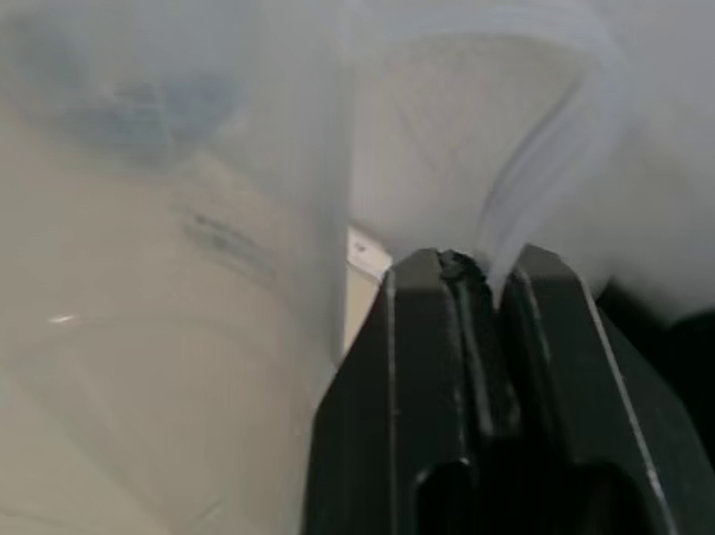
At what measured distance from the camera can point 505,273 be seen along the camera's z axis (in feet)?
0.238

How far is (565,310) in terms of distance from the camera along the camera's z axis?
0.067m

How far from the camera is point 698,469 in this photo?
0.058 meters

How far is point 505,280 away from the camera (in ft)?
0.235

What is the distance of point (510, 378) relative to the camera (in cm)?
6.5

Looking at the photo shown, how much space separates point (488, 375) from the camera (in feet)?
0.211

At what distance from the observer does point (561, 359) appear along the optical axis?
6.2 centimetres
